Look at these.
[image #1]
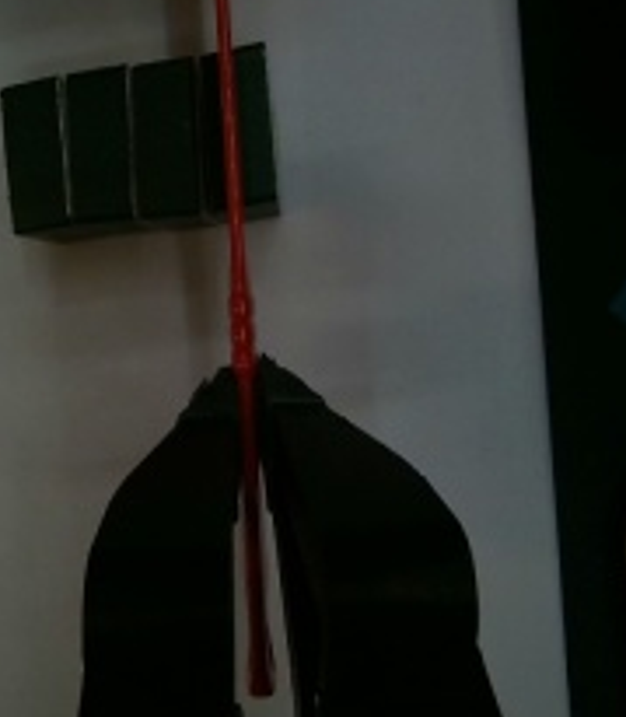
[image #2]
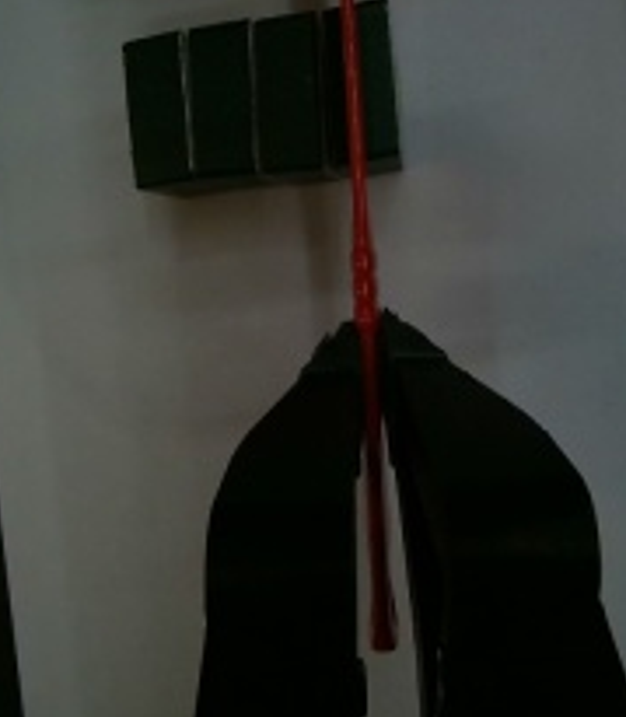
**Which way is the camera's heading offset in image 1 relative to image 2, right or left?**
right

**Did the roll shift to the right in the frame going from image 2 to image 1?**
no

